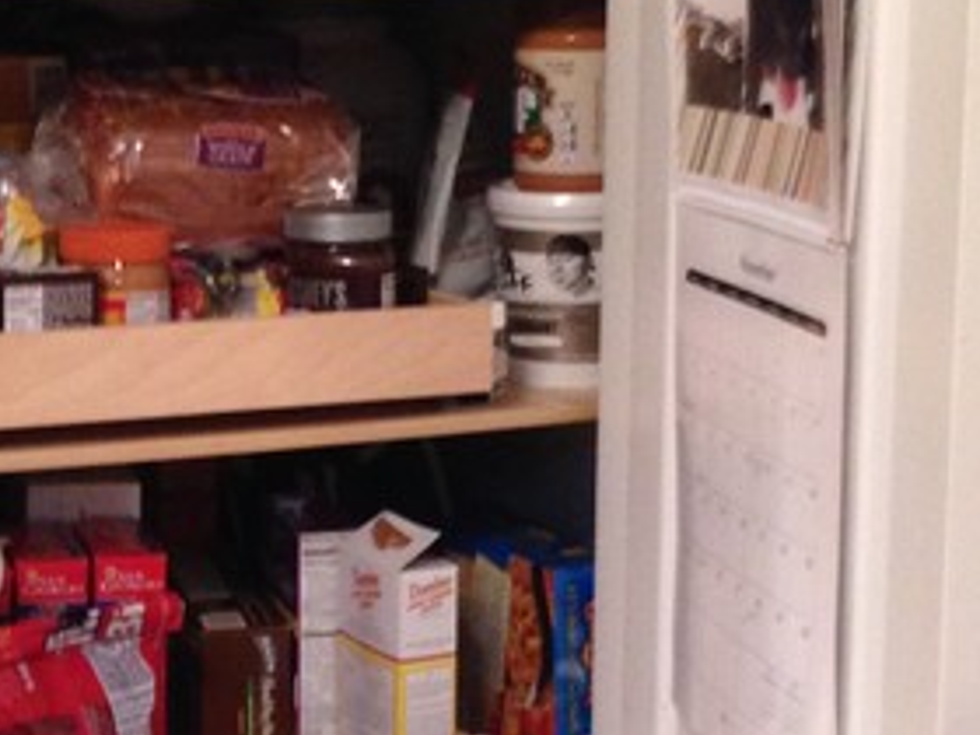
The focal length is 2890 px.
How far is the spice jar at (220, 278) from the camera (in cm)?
182.6
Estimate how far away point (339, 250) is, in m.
1.808
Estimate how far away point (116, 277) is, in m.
1.775
